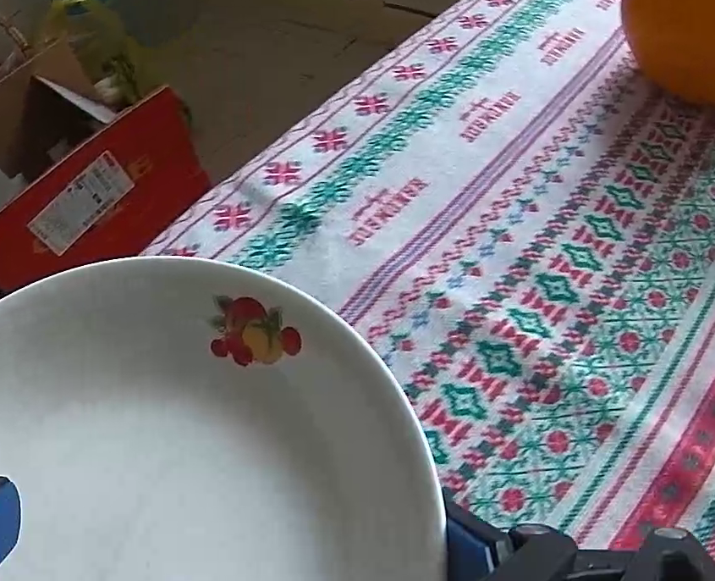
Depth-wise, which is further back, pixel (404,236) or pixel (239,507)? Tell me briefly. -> It would be pixel (404,236).
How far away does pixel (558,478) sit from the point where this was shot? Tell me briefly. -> Estimated at 16.8 cm.
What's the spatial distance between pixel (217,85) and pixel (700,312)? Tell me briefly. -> Around 127.1 cm.
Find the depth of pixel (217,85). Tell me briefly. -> Approximately 130.7 cm.
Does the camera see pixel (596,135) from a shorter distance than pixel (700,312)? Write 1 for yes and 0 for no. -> 0
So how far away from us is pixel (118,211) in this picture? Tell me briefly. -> It's roughly 72.5 cm from the lens.
